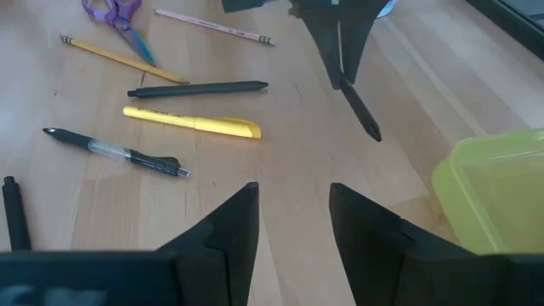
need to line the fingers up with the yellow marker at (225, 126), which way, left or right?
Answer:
Looks like left.
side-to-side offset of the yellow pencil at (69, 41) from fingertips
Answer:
That's 25.7 cm to the left.
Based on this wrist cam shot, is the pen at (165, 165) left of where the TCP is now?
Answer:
Yes
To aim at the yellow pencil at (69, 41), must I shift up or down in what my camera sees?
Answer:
Shift up, then it points at the yellow pencil at (69, 41).
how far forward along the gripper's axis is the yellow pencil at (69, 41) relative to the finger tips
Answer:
It's 26.3 cm.
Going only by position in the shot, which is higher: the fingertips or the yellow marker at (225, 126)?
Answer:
In the shot, the yellow marker at (225, 126) appears higher than the fingertips.
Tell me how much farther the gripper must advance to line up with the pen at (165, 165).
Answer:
Something like 11.3 cm.
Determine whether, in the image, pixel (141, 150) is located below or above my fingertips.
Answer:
Pixel (141, 150) appears above the fingertips in the image.
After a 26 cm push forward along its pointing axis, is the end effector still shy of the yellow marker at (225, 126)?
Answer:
No
